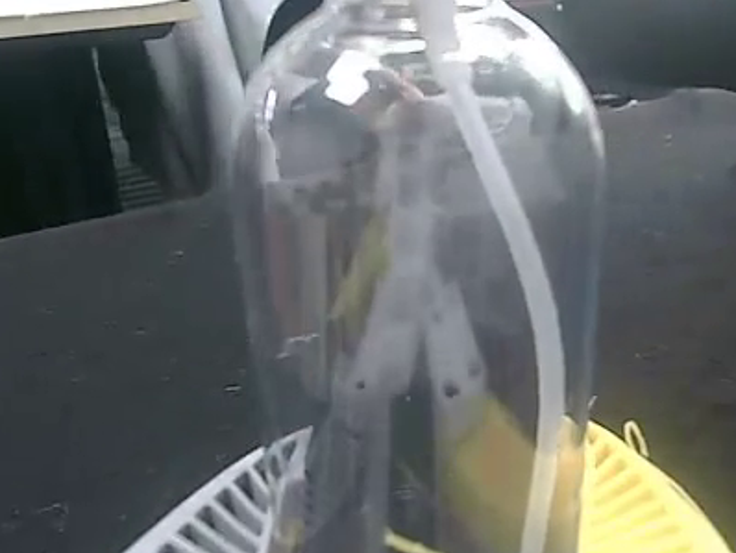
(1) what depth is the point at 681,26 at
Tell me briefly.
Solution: About 198.9 centimeters.
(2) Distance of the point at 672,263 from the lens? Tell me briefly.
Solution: Its depth is about 29.8 centimeters.
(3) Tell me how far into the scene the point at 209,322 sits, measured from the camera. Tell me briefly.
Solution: The point at 209,322 sits about 28.1 centimeters away.
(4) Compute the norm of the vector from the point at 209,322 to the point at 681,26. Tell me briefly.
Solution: 198.6 centimeters
